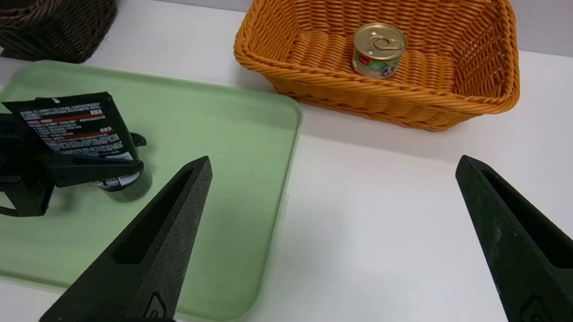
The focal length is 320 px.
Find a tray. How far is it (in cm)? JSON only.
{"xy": [197, 119], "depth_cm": 39.8}
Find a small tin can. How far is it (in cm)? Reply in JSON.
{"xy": [378, 40], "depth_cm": 40.6}
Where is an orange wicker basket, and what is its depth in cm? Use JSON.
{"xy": [455, 80], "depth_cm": 41.6}
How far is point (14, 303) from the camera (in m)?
0.296
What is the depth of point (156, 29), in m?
0.481
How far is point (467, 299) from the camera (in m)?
0.303
